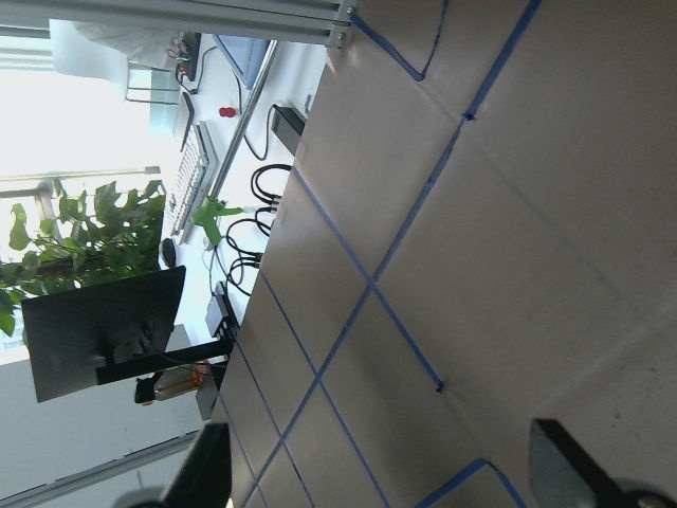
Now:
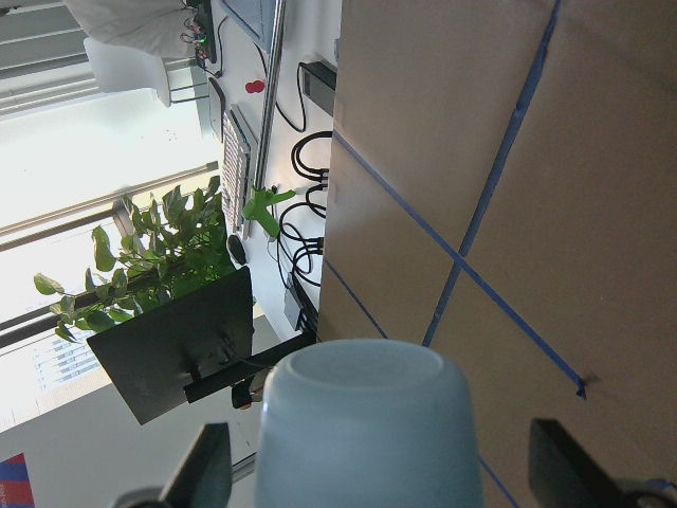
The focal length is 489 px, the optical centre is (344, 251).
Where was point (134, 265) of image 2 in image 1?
[49, 250]
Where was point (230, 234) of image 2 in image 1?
[165, 237]
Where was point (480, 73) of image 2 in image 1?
[409, 152]
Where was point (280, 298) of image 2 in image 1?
[204, 306]
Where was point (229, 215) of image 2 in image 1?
[170, 218]
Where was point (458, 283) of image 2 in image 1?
[367, 302]
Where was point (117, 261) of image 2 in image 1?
[32, 243]
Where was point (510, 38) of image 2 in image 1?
[431, 135]
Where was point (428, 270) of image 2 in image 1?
[346, 289]
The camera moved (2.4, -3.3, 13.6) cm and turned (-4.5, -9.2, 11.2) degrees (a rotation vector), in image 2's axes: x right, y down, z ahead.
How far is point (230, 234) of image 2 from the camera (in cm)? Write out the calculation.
In image 1: (165, 237)
Lens distortion: small
Without the rotation = (165, 237) rotated by (4.5, 9.2, -11.2) degrees = (246, 226)
Disparity in x = 246 − 230 = 16 px
Pixels from centre = 246 − 344 = -98 px
Depth = (focal length × move right − pixels from centre × move ahead) / disparity = (489 × 2.4 − (-98) × 13.6) / 16 = (1173.6 − (-1332.8)) / 16 = 2506.4 / 16 = 156.7 cm
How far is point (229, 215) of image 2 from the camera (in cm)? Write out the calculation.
In image 1: (170, 218)
Lens distortion: small
Without the rotation = (170, 218) rotated by (4.5, 9.2, -11.2) degrees = (247, 207)
Disparity in x = 247 − 229 = 18 px
Pixels from centre = 247 − 344 = -97 px
Depth = (focal length × move right − pixels from centre × move ahead) / disparity = (489 × 2.4 − (-97) × 13.6) / 18 = (1173.6 − (-1319.2)) / 18 = 2492.8 / 18 = 138.5 cm
